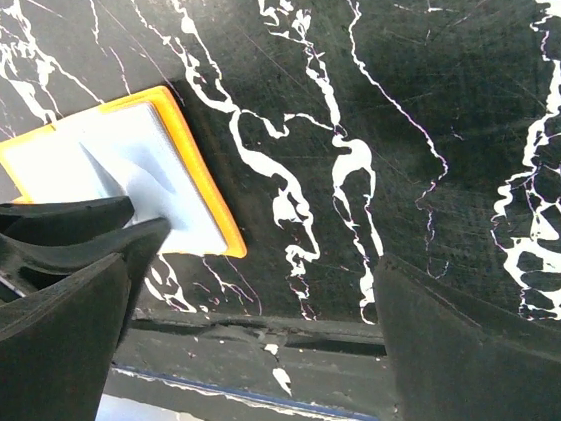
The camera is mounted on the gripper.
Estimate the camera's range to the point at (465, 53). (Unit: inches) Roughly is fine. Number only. 6
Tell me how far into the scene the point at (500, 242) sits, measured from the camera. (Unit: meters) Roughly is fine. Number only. 0.18
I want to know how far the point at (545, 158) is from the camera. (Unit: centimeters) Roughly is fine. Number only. 15
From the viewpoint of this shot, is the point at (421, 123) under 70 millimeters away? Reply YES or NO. NO
